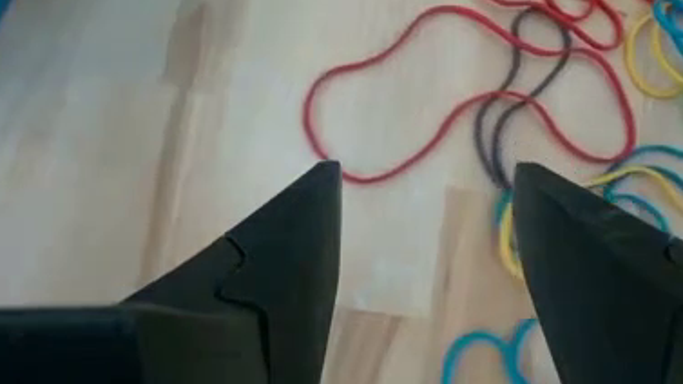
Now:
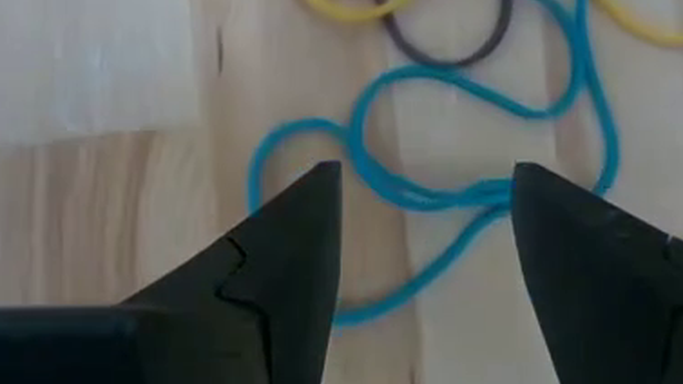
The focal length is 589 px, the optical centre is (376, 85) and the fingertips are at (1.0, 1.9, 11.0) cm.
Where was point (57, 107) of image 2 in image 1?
[355, 289]
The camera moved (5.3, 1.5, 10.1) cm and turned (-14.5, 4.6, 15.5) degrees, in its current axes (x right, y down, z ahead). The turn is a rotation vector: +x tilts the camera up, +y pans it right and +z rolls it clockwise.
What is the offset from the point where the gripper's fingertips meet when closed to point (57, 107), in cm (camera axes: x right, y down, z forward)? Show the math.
Match in image 1: (355, 289)
Lens distortion: small
With the camera's turn undone = (355, 289) rotated by (14.5, -4.6, -15.5) degrees = (343, 139)
Shift in x = 343 - 57 = 286 px
Pixels from centre = 343 - 376 = -33 px
Depth = (focal length × move right - pixels from centre × move ahead) / shift = (589 × 5.3 - (-33) × 10.1) / 286 = (3121.7 - (-333.3)) / 286 = 3455 / 286 = 12.1 cm
Right of the camera = (x - centre x) × depth / focal length = (57 - 376) × 12.1 / 589 = -6.6 cm
Down from the camera = (y - centre y) × depth / focal length = (107 - 85) × 12.1 / 589 = 0.5 cm
Offset = (right, down, depth) - fingertips = (-6.6, 0.5, 12.1) - (1.0, 1.9, 11.0) = (-7.6, -1.4, 1.1) cm
Between the fingers? no
